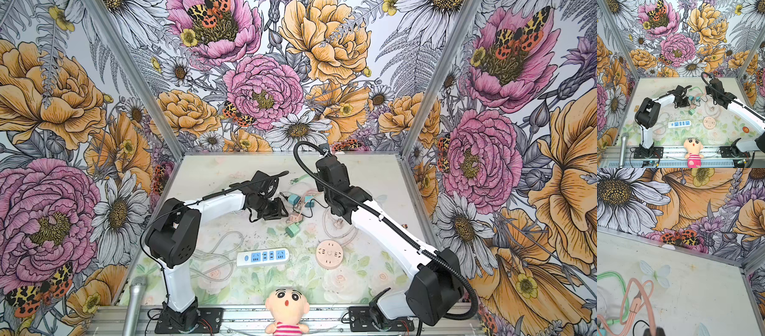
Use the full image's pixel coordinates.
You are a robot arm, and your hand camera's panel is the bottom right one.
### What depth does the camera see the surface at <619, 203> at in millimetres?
433 mm

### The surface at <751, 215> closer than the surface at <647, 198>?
No

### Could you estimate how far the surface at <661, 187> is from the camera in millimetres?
411 mm

